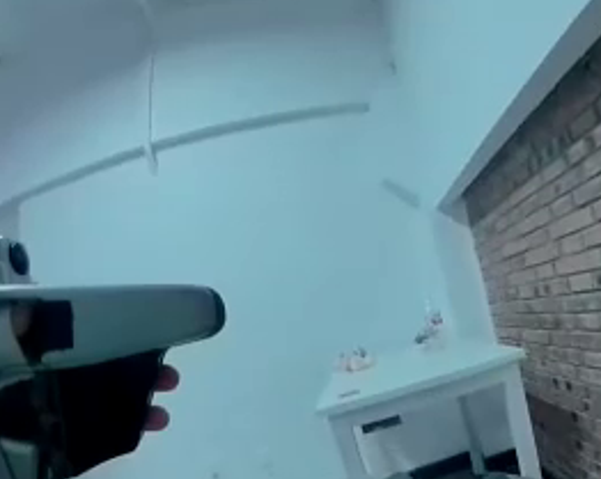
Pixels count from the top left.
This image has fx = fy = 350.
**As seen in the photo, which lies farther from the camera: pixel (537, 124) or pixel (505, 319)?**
Pixel (505, 319)

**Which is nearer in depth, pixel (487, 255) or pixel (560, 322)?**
Pixel (560, 322)

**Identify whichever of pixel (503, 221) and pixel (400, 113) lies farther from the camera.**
Pixel (400, 113)

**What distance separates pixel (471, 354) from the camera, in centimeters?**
94.3 centimeters

